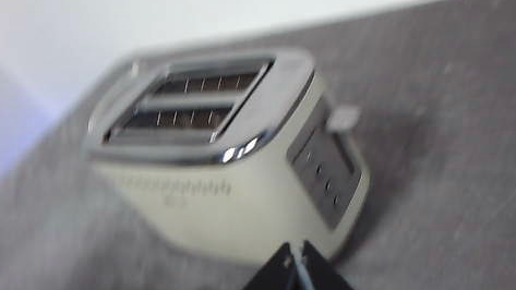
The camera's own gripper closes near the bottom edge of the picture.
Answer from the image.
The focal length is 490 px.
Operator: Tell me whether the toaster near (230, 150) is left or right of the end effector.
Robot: left
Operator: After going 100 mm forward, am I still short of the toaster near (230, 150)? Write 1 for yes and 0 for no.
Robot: 1
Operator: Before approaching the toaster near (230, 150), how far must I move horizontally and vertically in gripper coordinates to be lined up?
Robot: 52 mm left, then 60 mm down
